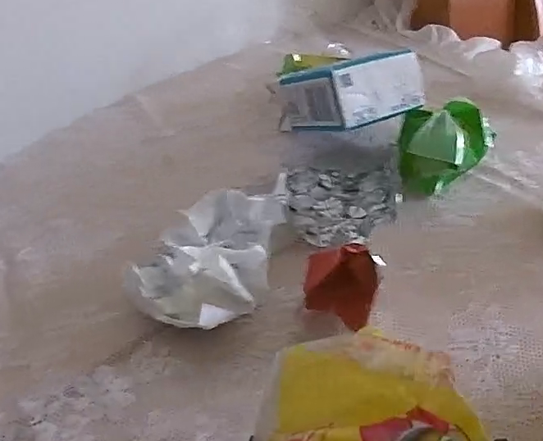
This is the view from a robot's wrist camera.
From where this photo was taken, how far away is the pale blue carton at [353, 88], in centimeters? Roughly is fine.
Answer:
30
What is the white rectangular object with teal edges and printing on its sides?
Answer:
A small box
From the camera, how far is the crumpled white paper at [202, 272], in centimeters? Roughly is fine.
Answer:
23
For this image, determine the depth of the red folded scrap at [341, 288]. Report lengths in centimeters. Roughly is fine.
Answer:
25
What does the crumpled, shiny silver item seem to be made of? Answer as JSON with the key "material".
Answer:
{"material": "foil"}
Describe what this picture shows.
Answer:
A small printed box and several crumpled wrappers and scraps in white, silver, green, red and yellow lie scattered on a pale, lace-patterned covering.
